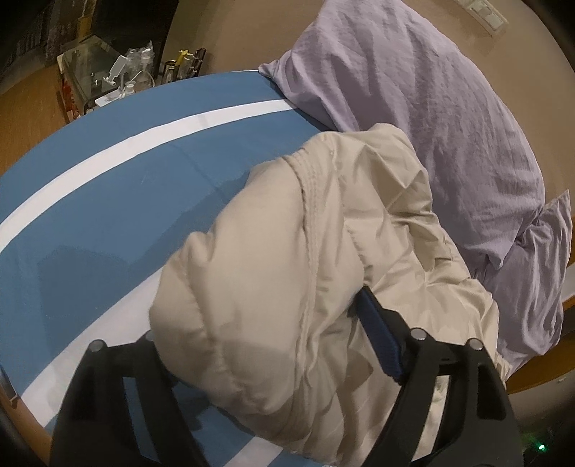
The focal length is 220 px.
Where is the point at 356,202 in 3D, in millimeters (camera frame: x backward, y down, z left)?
(-133, -20, -44)

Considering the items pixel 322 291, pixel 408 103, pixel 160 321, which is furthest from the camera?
pixel 408 103

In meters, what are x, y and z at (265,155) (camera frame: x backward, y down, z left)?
(-0.232, -0.086, 0.023)

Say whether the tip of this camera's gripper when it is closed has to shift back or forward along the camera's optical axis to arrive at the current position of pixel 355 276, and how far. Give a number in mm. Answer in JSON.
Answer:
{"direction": "back", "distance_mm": 24}

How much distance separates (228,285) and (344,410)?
0.344 ft

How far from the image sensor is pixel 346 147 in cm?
12.9

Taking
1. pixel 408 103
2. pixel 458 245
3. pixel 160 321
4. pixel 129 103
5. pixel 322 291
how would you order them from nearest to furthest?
pixel 160 321 < pixel 322 291 < pixel 129 103 < pixel 408 103 < pixel 458 245

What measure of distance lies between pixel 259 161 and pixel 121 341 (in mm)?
205

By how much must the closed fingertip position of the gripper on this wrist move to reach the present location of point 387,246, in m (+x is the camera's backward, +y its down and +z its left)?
(-0.014, -0.026, -0.072)

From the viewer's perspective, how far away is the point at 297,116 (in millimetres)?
314

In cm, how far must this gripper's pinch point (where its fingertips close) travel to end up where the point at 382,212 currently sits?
8.6

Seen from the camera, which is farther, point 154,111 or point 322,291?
point 154,111

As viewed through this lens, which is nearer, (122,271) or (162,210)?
(122,271)

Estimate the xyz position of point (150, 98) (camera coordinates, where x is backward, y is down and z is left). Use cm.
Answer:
(-19.1, -16.3, 16.4)

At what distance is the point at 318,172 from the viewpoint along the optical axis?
0.351 feet

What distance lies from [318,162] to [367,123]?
26.1 centimetres

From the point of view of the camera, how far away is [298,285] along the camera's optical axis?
0.272 ft

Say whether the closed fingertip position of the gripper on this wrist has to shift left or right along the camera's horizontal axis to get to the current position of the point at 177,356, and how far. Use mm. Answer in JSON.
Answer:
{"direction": "left", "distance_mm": 37}

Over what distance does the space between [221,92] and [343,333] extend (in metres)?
0.321

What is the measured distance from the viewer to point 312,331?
0.089 metres

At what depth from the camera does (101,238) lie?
4.51 inches

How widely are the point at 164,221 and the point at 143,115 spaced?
0.139 meters

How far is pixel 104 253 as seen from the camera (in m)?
0.112

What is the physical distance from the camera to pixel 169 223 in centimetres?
14.7

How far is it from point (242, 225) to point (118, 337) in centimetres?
11.2

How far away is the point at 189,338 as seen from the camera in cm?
6.0

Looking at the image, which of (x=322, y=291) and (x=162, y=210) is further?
(x=162, y=210)
